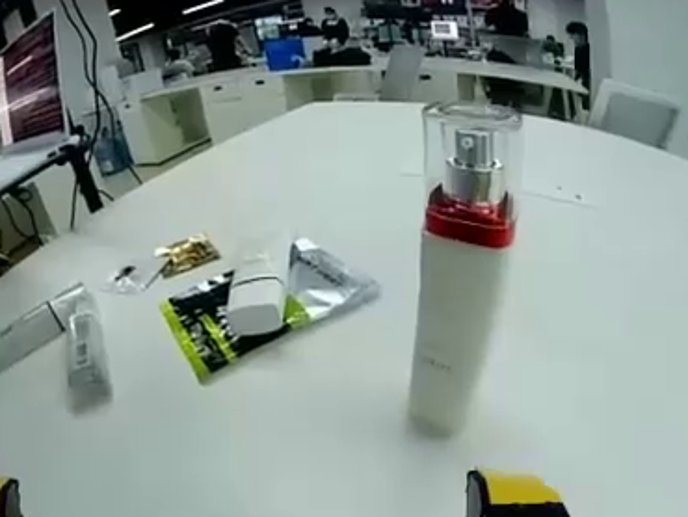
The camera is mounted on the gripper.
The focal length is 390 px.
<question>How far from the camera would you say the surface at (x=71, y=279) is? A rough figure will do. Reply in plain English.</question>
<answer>The depth is 39 centimetres.</answer>
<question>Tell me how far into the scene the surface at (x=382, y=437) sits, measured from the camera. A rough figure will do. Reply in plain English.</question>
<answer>Around 21 centimetres.</answer>
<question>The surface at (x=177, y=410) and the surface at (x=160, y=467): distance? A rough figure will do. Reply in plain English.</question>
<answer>About 5 centimetres.</answer>
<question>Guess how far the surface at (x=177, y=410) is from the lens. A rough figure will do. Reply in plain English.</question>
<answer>Depth: 23 centimetres.</answer>
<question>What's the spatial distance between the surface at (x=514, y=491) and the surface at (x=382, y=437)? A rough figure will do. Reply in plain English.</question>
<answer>Somewhere around 14 centimetres.</answer>
